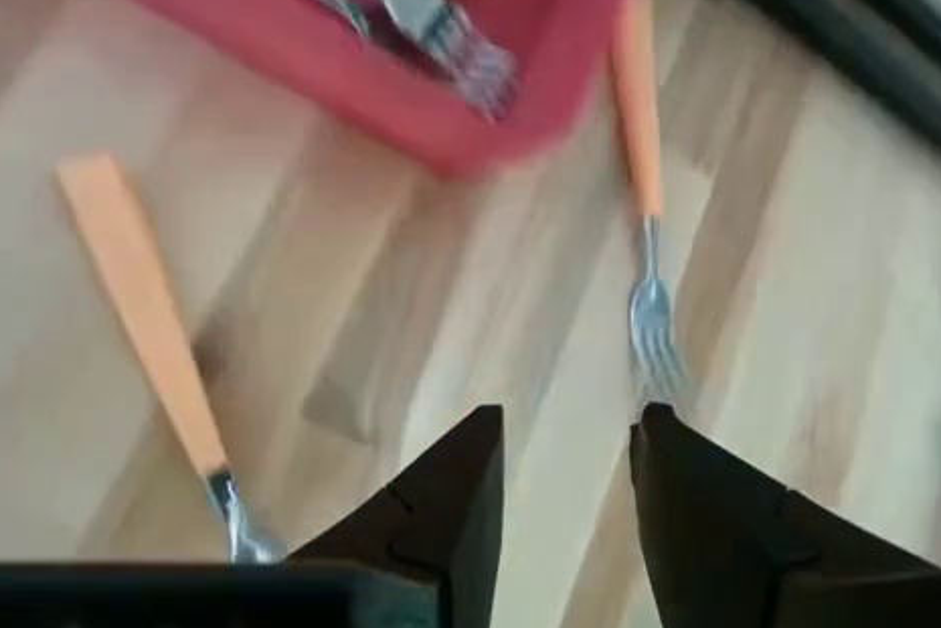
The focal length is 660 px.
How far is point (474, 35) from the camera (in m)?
0.276
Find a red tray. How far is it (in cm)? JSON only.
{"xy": [545, 7], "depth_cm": 29.8}
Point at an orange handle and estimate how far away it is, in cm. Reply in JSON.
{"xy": [114, 225], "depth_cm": 21.6}
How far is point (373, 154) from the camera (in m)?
0.261
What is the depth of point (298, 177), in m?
0.249
